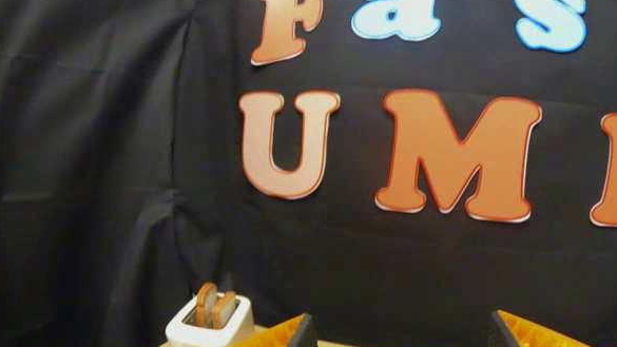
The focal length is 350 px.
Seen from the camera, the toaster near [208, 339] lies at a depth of 20.2 in.
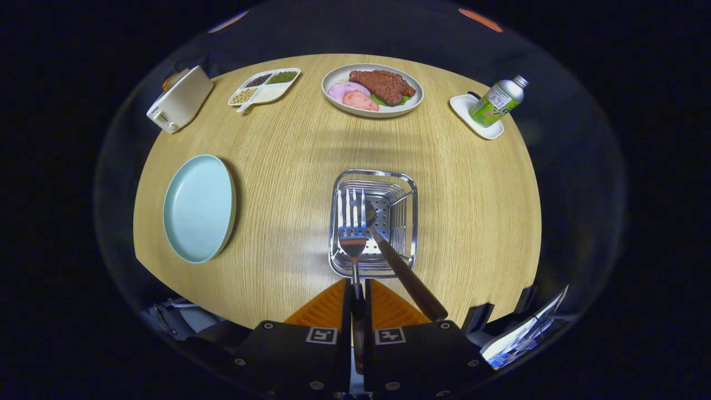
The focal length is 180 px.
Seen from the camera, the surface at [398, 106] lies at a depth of 11.5 in.
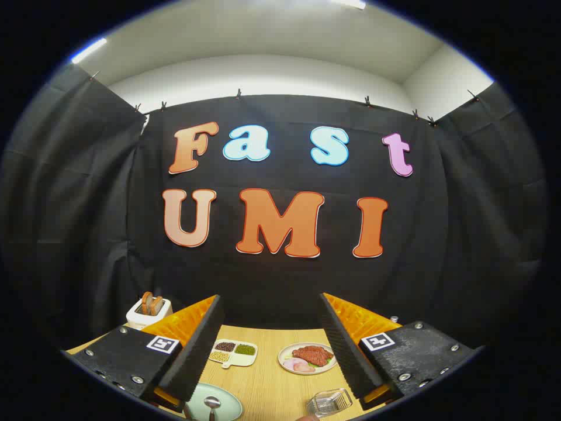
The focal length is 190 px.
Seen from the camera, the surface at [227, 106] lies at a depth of 37.1 in.
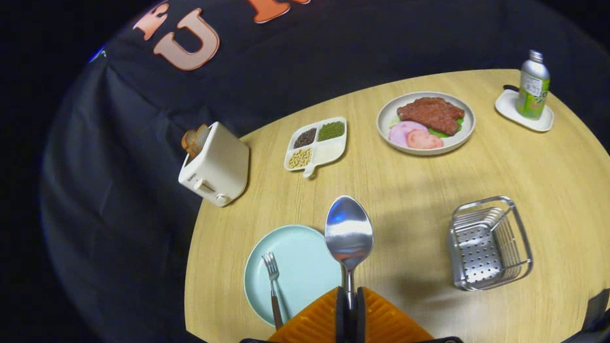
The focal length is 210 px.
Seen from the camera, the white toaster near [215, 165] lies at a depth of 20.0 in.
